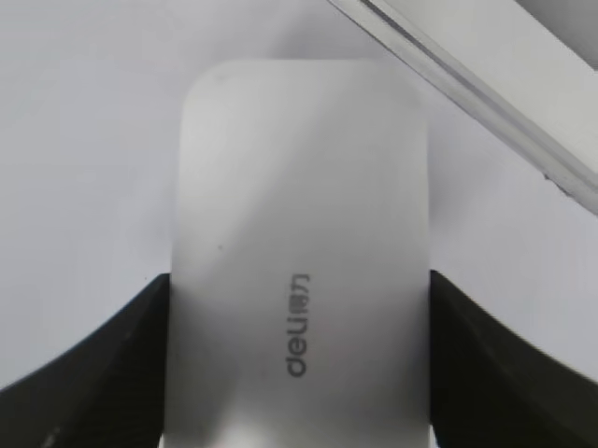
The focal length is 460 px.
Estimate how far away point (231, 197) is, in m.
0.105
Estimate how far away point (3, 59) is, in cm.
22.5
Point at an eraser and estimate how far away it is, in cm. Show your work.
Location: (299, 187)
Edge pixels: (172, 253), (428, 253)
Size in pixels = 428 - 172 = 256 px
True size ≈ 5.8 cm
Depth = focal length · true size / size in pixels = 460 · 5.8 / 256 = 10.4 cm
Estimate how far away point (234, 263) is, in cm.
10.3
